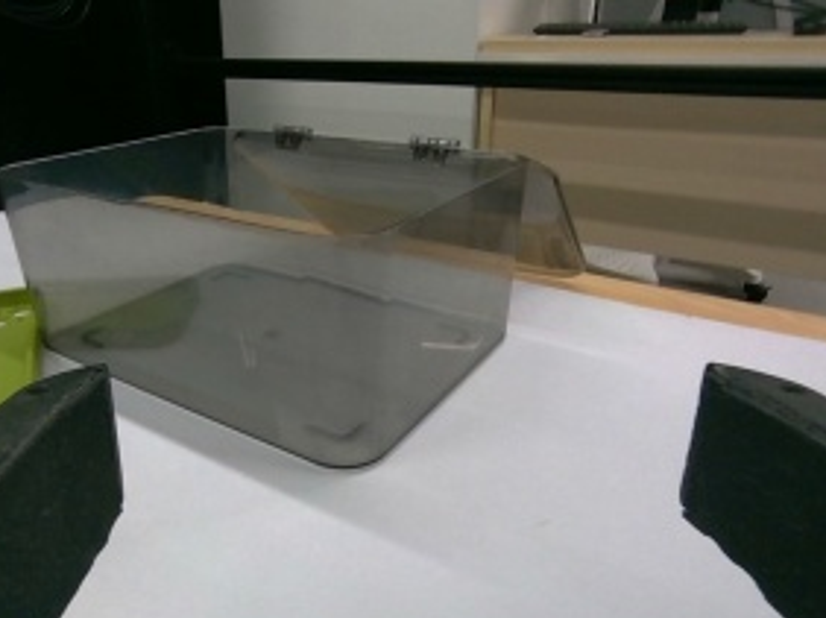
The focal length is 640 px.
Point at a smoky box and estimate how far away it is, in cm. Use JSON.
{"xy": [268, 314], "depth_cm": 23.8}
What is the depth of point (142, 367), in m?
0.304
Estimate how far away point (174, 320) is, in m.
0.273
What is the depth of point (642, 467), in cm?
25.6
